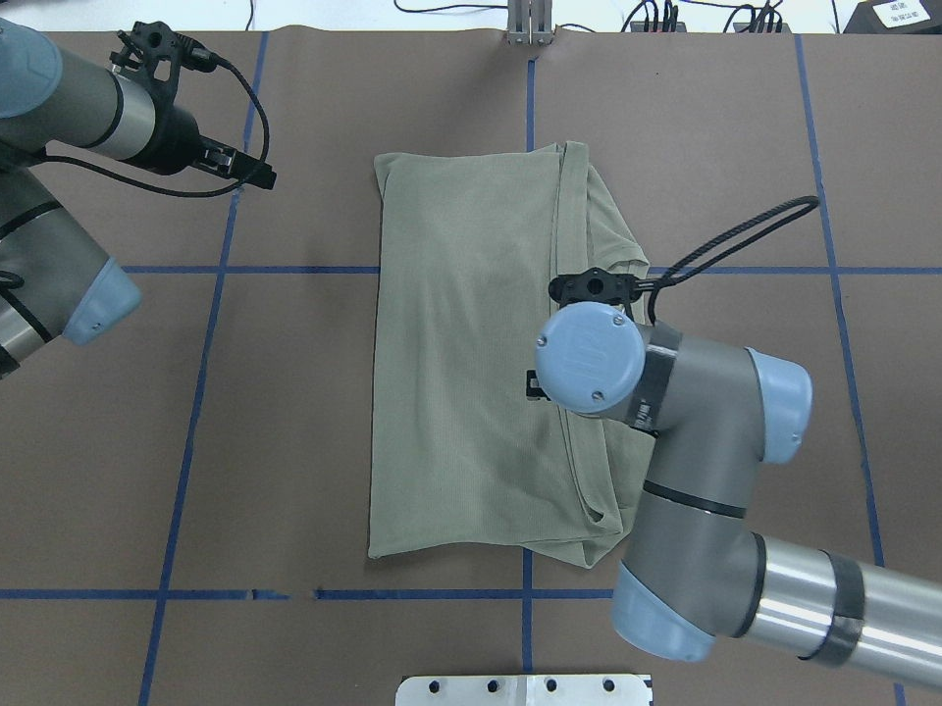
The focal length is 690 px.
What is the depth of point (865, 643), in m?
0.45
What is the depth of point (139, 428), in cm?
82.2
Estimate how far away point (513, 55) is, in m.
1.02
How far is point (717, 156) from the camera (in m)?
0.97
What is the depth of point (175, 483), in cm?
79.6
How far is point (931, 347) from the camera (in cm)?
86.2
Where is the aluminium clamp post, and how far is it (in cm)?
(529, 21), 99.0 cm
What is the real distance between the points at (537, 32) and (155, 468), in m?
0.78
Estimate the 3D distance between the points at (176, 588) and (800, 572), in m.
0.66
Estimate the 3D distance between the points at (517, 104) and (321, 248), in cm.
34.8
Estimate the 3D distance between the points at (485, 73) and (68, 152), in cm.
59.3
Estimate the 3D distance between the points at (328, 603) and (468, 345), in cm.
33.3
